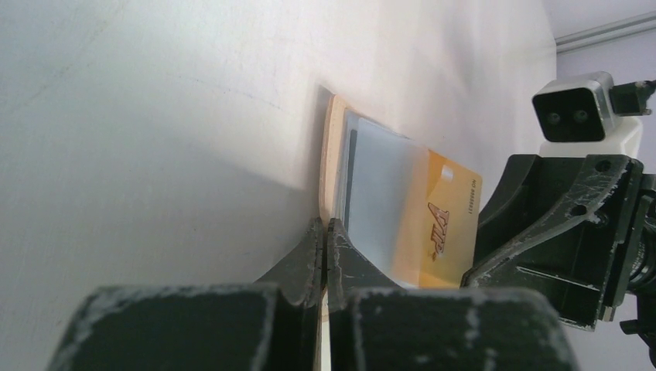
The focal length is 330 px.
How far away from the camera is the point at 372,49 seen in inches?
7.77

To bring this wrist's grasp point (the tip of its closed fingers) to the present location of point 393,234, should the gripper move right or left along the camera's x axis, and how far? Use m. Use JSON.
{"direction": "right", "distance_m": 0.036}

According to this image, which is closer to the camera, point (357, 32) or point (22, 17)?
point (22, 17)

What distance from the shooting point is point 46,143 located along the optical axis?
85 millimetres

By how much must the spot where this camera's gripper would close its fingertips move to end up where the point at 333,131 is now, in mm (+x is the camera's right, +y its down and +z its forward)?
(4, -44, 10)

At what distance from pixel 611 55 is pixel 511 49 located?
0.45 meters

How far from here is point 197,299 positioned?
1.32 inches

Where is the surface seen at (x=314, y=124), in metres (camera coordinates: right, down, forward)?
(-0.007, -0.030, 0.159)

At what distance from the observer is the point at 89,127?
92 millimetres

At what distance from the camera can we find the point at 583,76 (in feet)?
0.72

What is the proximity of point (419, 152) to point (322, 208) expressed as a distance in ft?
0.25

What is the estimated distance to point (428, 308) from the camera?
0.03 meters

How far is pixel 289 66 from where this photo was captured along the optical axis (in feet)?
0.49

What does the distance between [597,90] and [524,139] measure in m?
0.30

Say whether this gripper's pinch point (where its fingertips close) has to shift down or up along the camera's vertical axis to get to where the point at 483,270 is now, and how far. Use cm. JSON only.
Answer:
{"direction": "down", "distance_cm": 2.6}

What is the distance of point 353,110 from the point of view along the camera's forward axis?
17.5cm

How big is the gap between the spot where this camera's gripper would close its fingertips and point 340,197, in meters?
0.02

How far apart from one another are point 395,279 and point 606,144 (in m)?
0.17

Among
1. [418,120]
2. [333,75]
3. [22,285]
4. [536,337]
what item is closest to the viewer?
[536,337]

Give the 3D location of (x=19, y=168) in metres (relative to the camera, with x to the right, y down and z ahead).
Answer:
(-0.077, -0.004, 0.081)

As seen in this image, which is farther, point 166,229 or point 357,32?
point 357,32

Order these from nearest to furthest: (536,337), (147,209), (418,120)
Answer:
(536,337)
(147,209)
(418,120)

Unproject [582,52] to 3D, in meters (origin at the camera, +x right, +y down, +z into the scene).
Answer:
(0.566, -0.301, 0.735)

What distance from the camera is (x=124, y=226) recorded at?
0.10m

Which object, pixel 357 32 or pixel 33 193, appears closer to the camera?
pixel 33 193

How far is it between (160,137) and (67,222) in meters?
0.04

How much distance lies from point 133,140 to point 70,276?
41 millimetres
